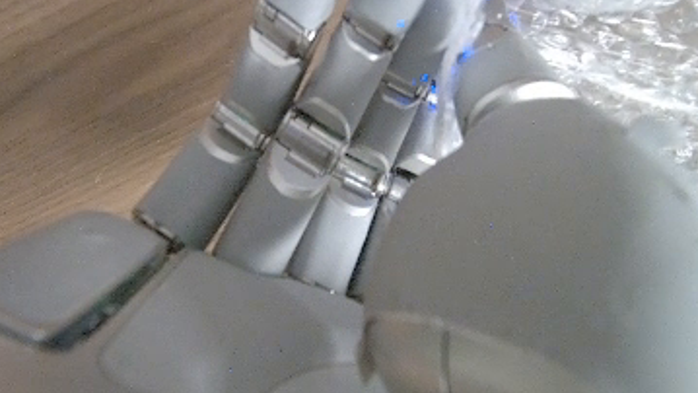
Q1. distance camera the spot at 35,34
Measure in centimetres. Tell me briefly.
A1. The spot at 35,34 appears at a camera distance of 20.9 cm.

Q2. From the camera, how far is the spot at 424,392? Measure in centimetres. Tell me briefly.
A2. From the viewpoint of this photo, the spot at 424,392 is 5.6 cm away.

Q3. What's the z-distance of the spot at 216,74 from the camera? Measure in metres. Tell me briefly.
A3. Seen from the camera, the spot at 216,74 lies at a depth of 0.262 m.

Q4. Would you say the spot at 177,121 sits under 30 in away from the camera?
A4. Yes.

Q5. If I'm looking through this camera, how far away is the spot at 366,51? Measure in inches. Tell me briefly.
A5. The distance between the lens and the spot at 366,51 is 3.8 in.

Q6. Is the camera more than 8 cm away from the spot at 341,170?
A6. Yes.

